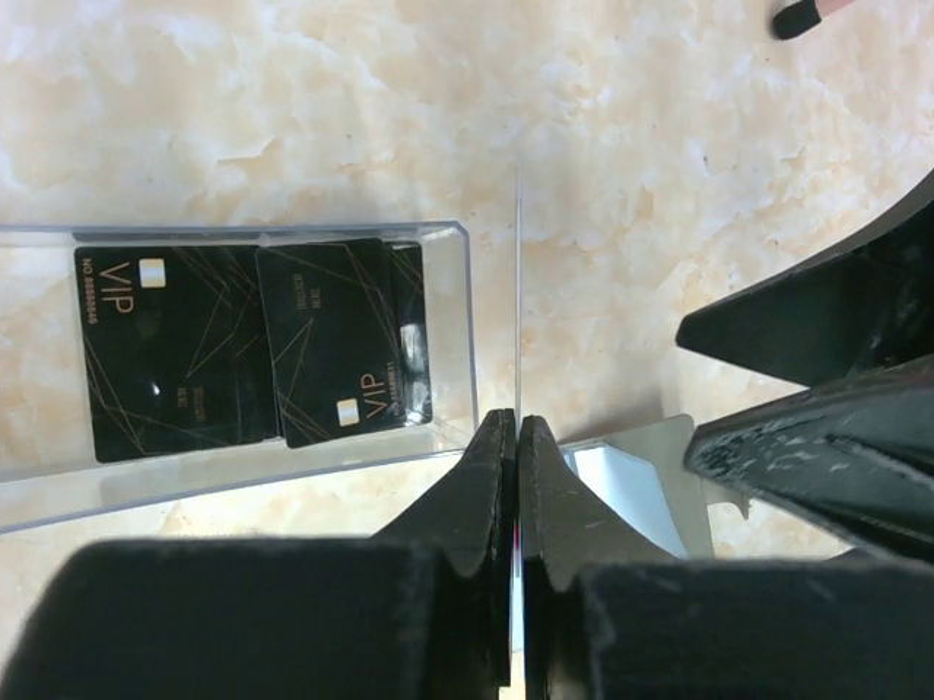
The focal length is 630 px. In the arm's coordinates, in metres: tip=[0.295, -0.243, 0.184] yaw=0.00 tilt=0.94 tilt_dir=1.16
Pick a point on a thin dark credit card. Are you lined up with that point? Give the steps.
Thin dark credit card: at (171, 320)
Where the gripper would land, going straight down: (353, 384)
Offset right in the picture ≈ -0.070 m
Offset up in the picture ≈ 0.028 m
Picture right, in the arm's axes = (cos(yaw), sin(yaw)) = (cos(0.00), sin(0.00)) = (1.000, 0.000)
Picture up, in the arm's axes = (-sin(yaw), cos(yaw)) = (0.000, 1.000)
Move = offset right * picture right + offset up * picture up = -0.070 * (1.000, 0.000) + 0.028 * (0.000, 1.000) = (-0.070, 0.028) m
New position = tip + move = (0.295, -0.243) + (-0.070, 0.028) = (0.225, -0.215) m
Length of the move = sqrt((-0.070)^2 + 0.028^2) = 0.075 m
Lined up (within 0.02 m)? 0.075 >= 0.02, so no
